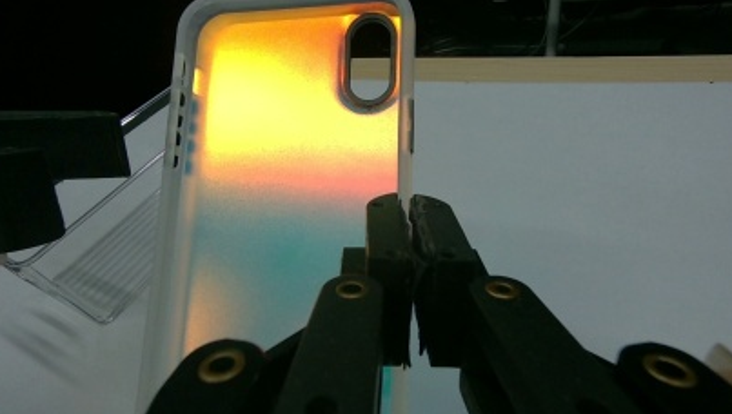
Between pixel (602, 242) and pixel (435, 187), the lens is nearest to pixel (602, 242).
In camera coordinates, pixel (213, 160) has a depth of 10.2cm.
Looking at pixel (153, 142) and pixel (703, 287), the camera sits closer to pixel (703, 287).
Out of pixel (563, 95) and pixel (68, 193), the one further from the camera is pixel (68, 193).
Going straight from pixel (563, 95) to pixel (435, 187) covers 15.8cm.
